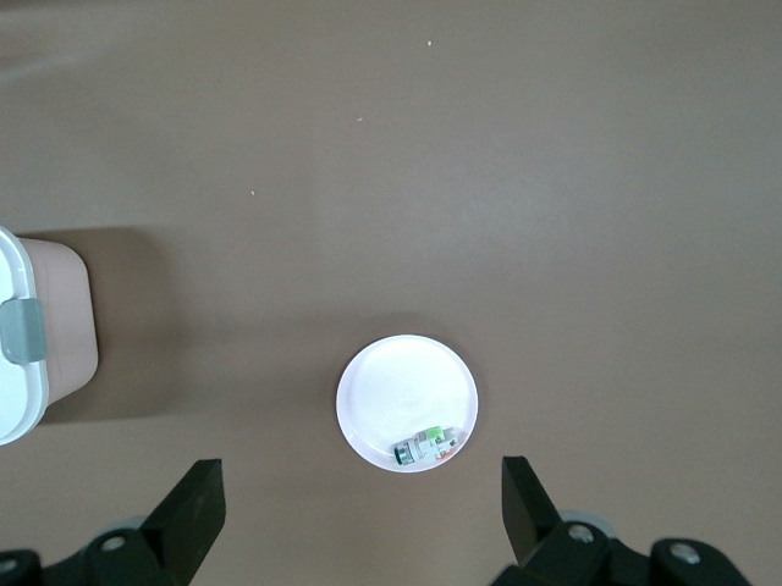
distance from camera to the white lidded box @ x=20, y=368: 47.6 centimeters
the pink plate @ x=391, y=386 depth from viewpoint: 62.4 centimeters
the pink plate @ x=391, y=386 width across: 18.6 centimeters
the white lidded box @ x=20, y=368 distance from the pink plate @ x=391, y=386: 40.7 centimeters
